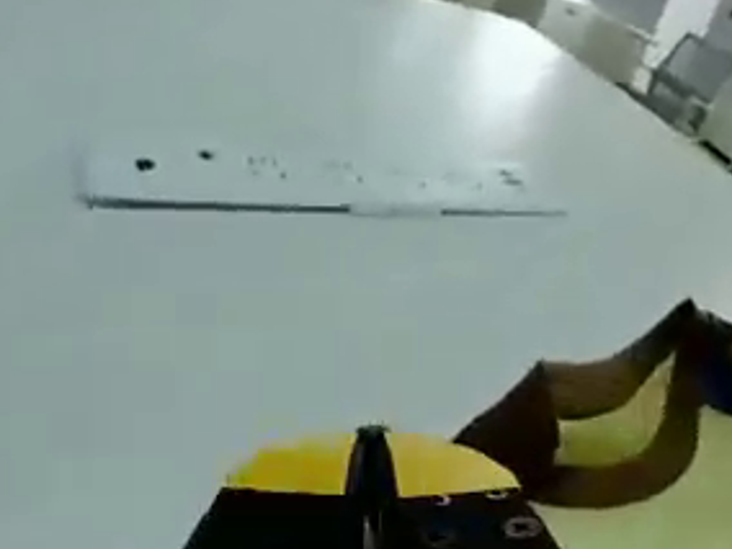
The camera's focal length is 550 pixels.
Q1. Looking at this photo, what's the depth of the brown collar at (586, 418) (inches)? Format: JSON
A1. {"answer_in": 7.6}

Q2. Looking at this photo, what's the depth of the long flat white strip at (318, 184) (inches)? Format: JSON
A2. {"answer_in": 10.8}

Q3. Looking at this photo, what's the depth of the spot at (240, 114) (inches)? Format: JSON
A3. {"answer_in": 12.1}

Q4. Looking at this photo, what's the depth of the spot at (189, 516) (inches)? Format: JSON
A4. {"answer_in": 5.2}

Q5. Looking at this photo, what's the depth of the spot at (612, 114) (inches)? Format: JSON
A5. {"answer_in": 23.8}

